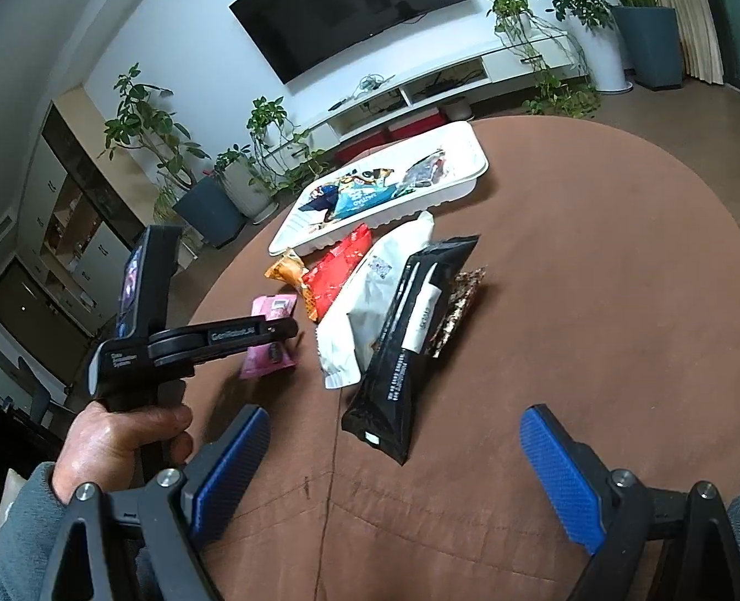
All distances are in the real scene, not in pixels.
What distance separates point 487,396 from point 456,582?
10.8 centimetres

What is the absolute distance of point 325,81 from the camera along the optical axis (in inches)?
73.88

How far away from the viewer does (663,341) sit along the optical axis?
138 mm

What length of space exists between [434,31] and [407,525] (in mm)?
2300

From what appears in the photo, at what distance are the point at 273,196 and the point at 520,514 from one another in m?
2.427

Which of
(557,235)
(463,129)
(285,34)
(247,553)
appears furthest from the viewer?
(285,34)

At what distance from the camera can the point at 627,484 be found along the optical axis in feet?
0.188

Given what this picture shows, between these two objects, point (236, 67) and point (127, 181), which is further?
point (127, 181)

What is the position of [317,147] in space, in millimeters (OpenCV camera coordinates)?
(-348, -983, 1985)

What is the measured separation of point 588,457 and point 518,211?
25.5cm

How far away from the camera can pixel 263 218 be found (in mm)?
2361

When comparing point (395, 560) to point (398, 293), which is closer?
point (395, 560)

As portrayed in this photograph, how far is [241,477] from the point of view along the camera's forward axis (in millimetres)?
86

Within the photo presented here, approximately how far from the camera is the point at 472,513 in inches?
5.45

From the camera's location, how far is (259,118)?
190.6 centimetres

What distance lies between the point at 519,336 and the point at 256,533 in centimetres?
22.8

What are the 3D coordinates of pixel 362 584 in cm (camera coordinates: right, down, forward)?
(-0.7, 15.2, 13.3)

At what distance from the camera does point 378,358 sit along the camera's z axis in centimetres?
19.7

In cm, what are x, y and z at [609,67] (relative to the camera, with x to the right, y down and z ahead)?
(132.2, -135.8, 119.0)

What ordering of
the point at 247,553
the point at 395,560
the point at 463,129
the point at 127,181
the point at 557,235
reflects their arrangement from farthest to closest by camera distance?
the point at 127,181 → the point at 463,129 → the point at 557,235 → the point at 247,553 → the point at 395,560

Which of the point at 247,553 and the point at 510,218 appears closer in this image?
the point at 247,553

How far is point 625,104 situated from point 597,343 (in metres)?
1.943

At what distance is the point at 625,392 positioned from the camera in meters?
0.136
